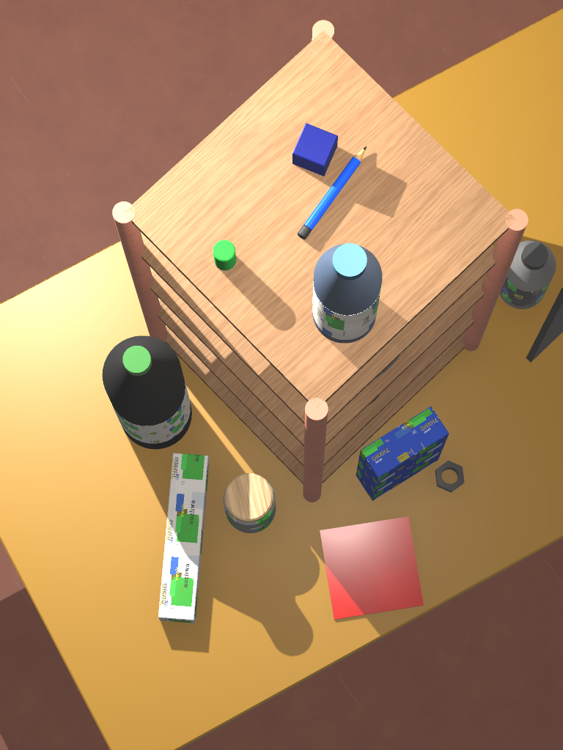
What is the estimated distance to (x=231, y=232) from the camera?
2001 millimetres

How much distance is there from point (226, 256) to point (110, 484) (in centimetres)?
60.9

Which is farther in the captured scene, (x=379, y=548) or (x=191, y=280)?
(x=379, y=548)

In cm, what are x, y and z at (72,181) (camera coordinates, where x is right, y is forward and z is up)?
(-33.3, 328.2, 30.8)

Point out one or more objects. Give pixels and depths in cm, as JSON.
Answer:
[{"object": "tile", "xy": [371, 567], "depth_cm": 246.7}, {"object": "bottle", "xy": [528, 275], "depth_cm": 242.1}]

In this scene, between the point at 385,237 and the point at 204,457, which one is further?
the point at 204,457

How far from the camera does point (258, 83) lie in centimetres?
331.4

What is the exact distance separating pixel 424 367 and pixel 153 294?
1.072ft

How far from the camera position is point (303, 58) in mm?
2037

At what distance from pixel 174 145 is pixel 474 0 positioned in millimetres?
542

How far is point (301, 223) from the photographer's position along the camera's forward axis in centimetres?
200.2

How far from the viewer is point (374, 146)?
6.621 feet

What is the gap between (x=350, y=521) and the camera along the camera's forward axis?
2.483m

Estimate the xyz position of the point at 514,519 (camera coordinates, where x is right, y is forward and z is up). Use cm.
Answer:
(28.1, 248.2, -17.4)

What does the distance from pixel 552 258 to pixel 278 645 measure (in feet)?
1.843

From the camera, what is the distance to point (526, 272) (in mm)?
2418

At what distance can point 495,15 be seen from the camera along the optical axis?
3.335 metres

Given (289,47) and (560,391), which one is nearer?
(560,391)
